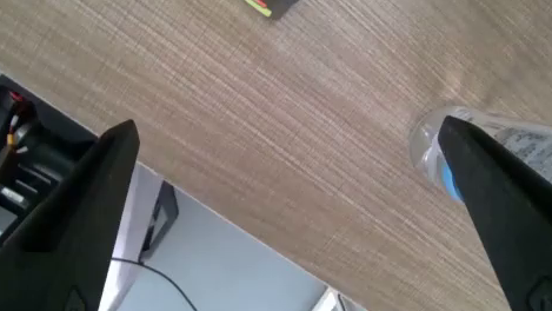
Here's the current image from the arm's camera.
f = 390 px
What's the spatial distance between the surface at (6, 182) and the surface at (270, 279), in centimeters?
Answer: roughly 72 cm
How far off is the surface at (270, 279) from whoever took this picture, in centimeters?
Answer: 112 cm.
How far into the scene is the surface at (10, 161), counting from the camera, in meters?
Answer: Estimated at 0.73 m.
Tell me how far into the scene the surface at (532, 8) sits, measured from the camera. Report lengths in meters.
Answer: 0.26 m, roughly.
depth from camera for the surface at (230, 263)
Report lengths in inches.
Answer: Approximately 43 in.
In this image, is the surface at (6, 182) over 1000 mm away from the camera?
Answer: no
